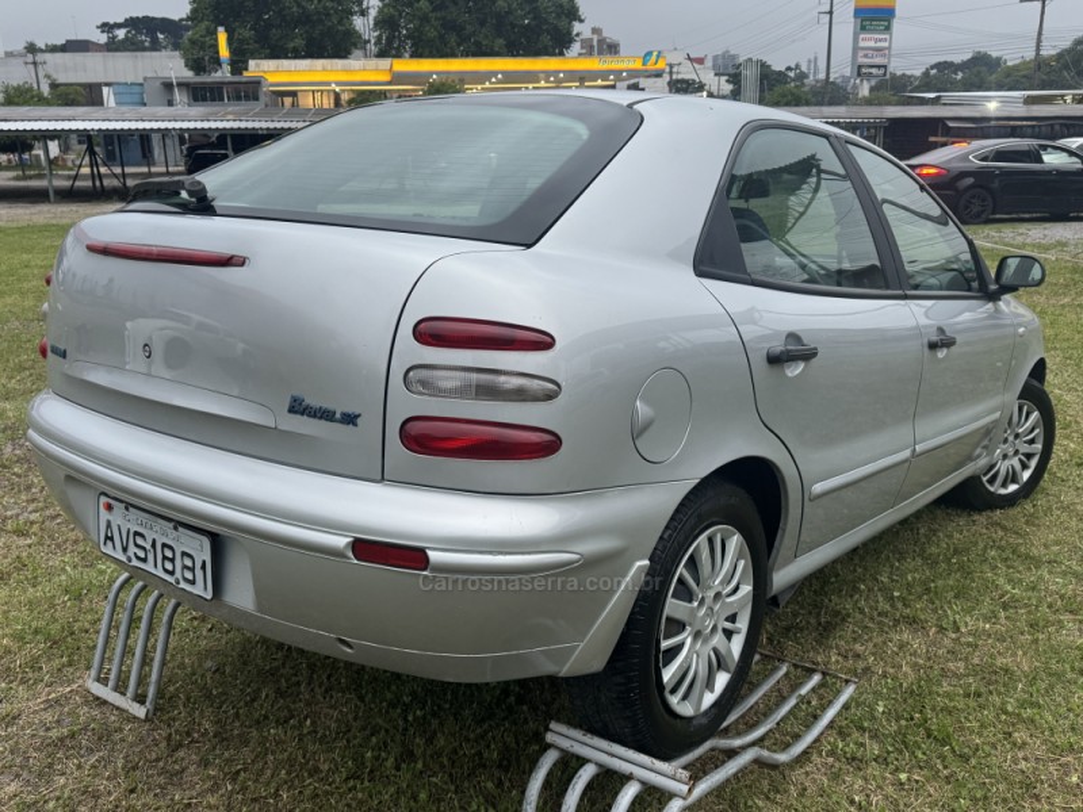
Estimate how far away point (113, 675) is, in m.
2.447
